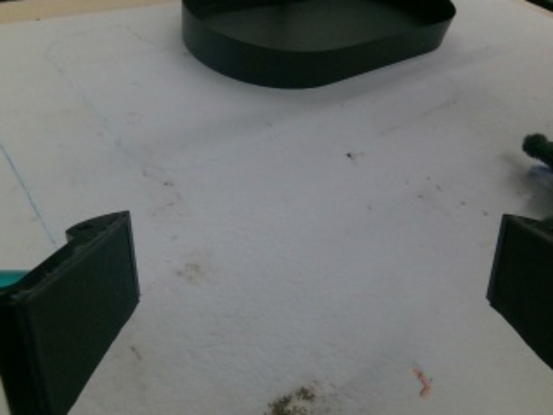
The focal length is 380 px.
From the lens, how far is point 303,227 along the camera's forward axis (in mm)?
201

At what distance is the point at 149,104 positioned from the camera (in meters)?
0.252

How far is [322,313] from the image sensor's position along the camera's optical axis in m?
0.167

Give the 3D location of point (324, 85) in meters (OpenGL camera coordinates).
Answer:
(0.038, 0.099, -0.304)

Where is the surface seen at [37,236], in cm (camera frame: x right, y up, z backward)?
(-11.0, -1.3, -17.0)

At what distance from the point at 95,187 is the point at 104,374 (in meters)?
0.098

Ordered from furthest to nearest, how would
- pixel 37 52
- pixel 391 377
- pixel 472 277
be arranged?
pixel 37 52, pixel 472 277, pixel 391 377

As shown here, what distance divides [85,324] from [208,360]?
82 mm

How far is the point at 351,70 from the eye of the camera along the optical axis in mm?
312

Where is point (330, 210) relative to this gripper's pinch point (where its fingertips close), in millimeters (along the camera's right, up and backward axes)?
(22, 6, -99)

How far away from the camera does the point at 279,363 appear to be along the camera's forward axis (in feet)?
0.490

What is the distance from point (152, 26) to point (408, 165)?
24.9cm

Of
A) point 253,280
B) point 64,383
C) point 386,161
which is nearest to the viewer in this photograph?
point 64,383

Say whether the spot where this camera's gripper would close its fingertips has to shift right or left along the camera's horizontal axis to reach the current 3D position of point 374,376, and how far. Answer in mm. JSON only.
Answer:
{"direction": "right", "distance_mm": 31}

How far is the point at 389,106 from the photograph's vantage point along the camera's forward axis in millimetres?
301

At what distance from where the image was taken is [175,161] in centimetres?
21.9

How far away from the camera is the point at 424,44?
359 mm

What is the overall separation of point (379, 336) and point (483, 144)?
196 mm

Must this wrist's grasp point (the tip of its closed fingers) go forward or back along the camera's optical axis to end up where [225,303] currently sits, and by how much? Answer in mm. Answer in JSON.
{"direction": "forward", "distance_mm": 50}

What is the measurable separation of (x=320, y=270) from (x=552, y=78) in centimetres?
37.9

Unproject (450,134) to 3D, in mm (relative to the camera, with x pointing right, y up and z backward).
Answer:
(134, 57, -288)

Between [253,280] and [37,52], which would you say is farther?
[37,52]

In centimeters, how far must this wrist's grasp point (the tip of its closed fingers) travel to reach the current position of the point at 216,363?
7.0

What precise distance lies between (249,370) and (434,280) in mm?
105

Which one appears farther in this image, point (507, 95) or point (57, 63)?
point (507, 95)

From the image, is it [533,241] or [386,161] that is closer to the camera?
[533,241]

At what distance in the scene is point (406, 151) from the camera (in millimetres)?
264
